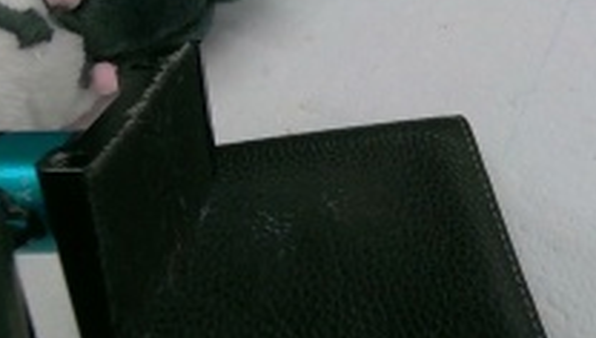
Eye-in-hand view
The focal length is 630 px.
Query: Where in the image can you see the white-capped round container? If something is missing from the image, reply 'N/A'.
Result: N/A
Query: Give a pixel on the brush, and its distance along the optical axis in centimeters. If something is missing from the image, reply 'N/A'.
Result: N/A
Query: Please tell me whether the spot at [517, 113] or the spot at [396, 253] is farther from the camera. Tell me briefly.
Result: The more distant is the spot at [517, 113].
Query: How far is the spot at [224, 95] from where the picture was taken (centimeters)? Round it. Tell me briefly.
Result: About 21 centimeters.
